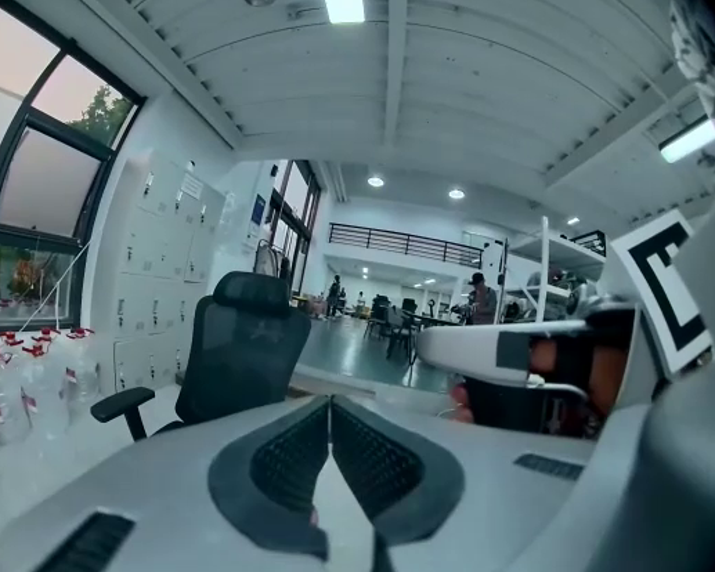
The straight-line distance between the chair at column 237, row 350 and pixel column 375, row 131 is 7.9 ft.
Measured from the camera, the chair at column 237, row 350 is 2.4 ft away.
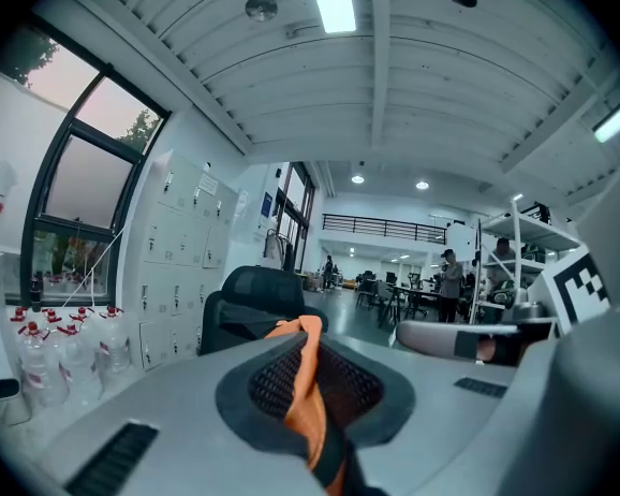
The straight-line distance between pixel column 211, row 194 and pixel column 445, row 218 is 22.1 ft.
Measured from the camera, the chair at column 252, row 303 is 2.0 ft away.
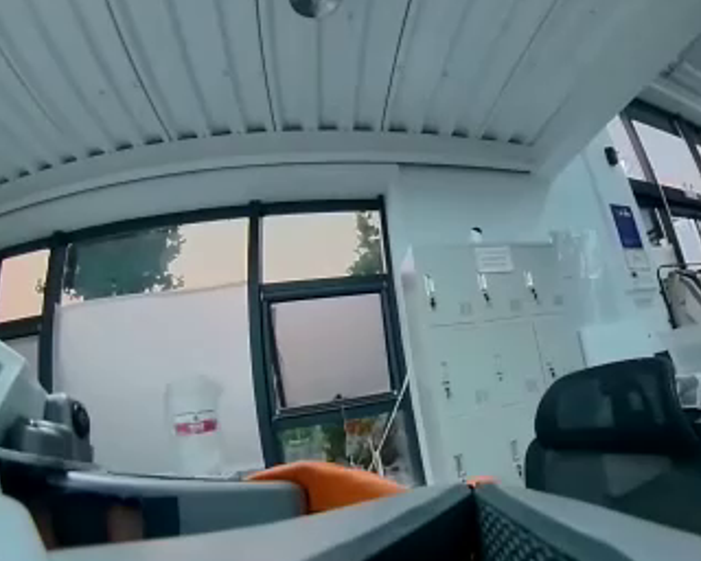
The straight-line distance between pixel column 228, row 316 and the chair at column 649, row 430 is 7.7 ft.
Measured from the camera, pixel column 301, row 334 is 7.6 ft away.
